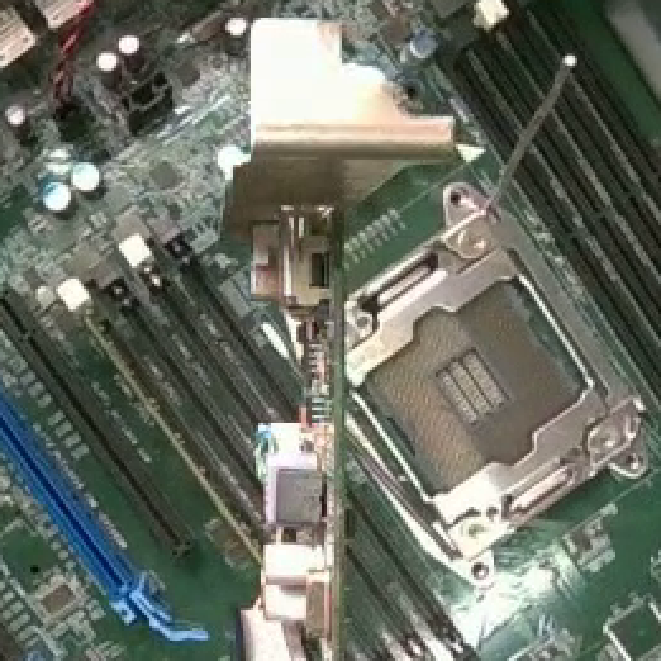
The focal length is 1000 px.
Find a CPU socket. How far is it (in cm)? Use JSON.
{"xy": [492, 403], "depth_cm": 29.0}
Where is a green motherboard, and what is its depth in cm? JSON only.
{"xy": [631, 593], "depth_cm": 30.0}
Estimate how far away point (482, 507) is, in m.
0.293
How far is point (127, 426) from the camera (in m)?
0.290
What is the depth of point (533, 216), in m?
0.288
